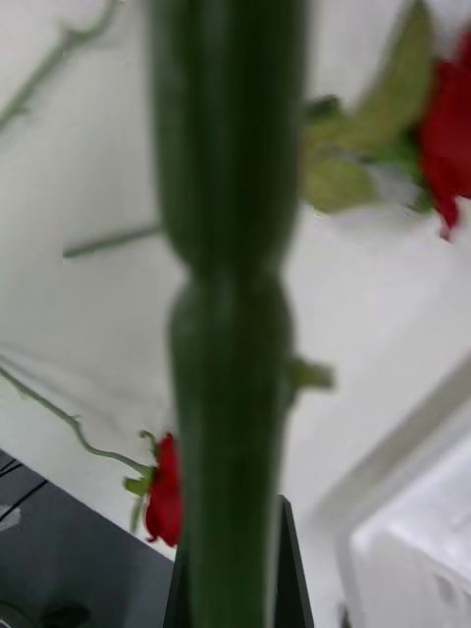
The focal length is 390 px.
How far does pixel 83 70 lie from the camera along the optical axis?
0.243 meters

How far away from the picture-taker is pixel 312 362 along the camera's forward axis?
280 millimetres

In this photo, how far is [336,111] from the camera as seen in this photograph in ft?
0.692

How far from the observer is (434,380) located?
26.3cm

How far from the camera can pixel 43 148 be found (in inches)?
10.61

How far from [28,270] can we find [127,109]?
152 millimetres

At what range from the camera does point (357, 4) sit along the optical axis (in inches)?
7.82

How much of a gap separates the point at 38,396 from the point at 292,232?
11.05 inches

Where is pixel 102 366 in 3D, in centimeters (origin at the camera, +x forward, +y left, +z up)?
(33.0, 11.0, -4.4)

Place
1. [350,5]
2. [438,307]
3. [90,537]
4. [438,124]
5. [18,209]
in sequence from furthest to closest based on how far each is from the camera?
[90,537], [18,209], [438,307], [350,5], [438,124]

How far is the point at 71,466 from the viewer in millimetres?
390

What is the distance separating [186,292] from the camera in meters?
0.283

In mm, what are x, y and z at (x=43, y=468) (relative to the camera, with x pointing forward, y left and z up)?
(403, 197, -161)

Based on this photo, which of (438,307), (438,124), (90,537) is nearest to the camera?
(438,124)

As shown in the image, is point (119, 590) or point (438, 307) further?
point (119, 590)

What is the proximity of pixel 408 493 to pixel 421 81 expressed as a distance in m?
0.241

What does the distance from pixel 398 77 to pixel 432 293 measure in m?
0.126

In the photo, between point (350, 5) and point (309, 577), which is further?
point (309, 577)

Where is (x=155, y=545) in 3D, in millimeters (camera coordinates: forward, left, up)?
(407, 80, -244)

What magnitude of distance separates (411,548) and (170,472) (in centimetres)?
20.2

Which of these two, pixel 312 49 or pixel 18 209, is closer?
pixel 312 49

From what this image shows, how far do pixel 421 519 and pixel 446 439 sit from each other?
0.277 ft

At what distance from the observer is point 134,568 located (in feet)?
5.339
